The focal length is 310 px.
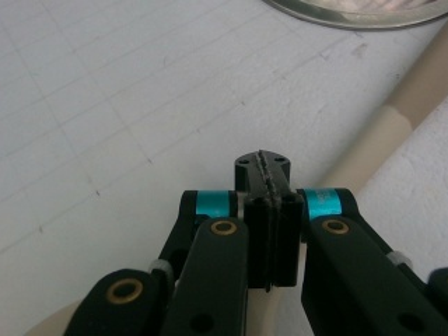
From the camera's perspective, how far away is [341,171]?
11.5 centimetres

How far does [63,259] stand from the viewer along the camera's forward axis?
0.11m

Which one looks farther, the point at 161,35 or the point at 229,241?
the point at 161,35

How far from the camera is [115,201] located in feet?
0.39

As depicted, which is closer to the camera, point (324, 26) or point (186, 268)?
point (186, 268)

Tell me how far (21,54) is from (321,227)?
16.7cm

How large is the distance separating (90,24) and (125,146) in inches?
3.15

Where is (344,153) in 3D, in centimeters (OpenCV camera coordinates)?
(4.8, -0.6, 12.0)

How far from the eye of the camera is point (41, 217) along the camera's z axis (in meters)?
0.12

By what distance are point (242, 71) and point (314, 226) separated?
0.10 metres

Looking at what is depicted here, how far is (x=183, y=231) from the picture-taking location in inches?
2.96

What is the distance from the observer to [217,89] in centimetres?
13.8

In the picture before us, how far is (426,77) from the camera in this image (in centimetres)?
13.1

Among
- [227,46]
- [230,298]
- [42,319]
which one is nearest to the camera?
[230,298]

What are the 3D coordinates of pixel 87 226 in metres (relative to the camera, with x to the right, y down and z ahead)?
(-0.051, 0.022, 0.114)

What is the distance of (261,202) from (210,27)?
0.379 feet

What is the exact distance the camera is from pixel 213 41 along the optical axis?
0.15 metres
